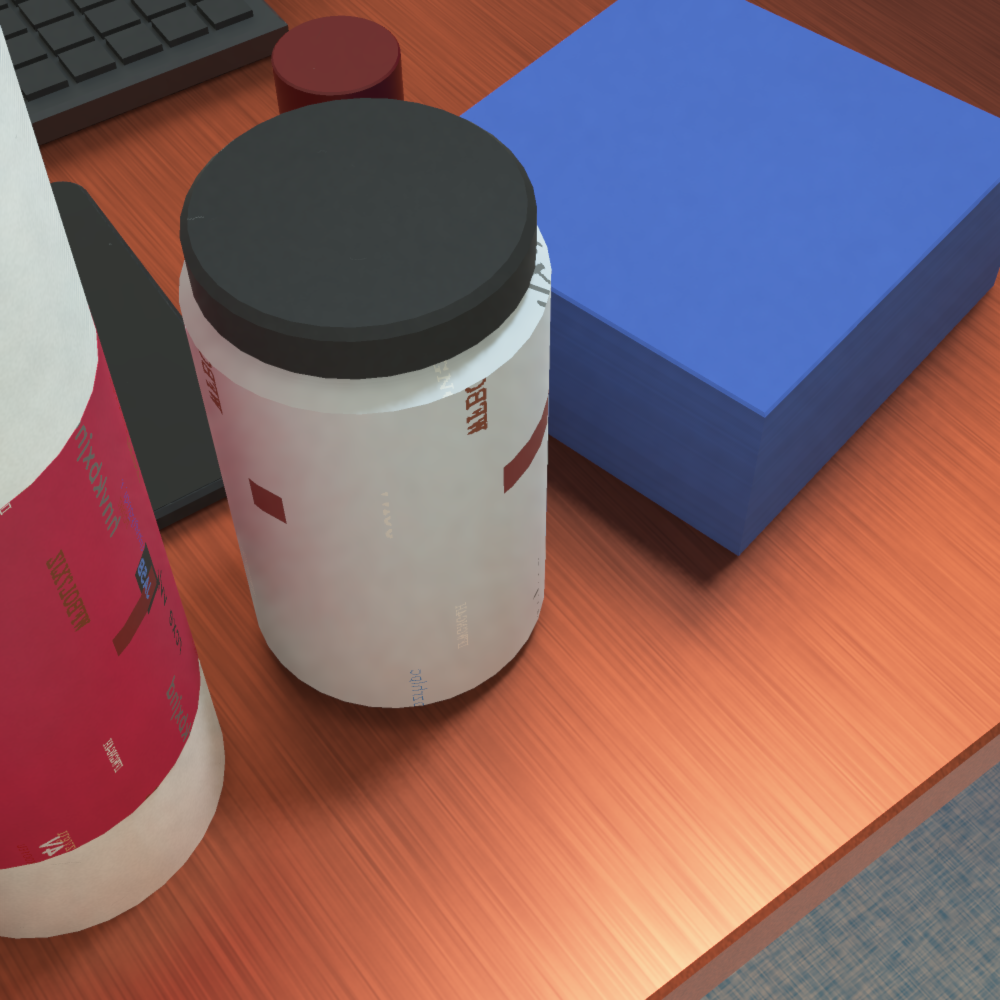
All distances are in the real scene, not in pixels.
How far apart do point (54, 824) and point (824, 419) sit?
23.7cm

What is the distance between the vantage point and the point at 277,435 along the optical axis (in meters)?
0.327

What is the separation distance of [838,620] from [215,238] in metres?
0.211

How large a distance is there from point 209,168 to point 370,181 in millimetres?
35

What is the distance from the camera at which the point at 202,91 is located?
58.2 centimetres

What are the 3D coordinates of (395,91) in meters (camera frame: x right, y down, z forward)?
(-0.034, -0.132, 0.495)

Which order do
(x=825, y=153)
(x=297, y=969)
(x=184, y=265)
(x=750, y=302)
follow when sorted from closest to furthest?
(x=184, y=265)
(x=297, y=969)
(x=750, y=302)
(x=825, y=153)

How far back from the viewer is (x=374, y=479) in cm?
33.3

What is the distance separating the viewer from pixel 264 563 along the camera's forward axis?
378 millimetres

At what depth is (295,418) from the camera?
0.320 m

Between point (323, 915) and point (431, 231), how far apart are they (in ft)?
0.568

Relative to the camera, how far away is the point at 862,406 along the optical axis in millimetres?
465

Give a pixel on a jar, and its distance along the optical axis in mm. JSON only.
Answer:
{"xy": [376, 390], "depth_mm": 315}

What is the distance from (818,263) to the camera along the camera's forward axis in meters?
0.431

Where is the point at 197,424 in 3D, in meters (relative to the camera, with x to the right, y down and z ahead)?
(-0.092, -0.023, 0.469)

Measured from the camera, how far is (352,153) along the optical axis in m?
0.335

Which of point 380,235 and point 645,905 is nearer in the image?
point 380,235

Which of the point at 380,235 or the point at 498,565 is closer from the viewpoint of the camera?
the point at 380,235
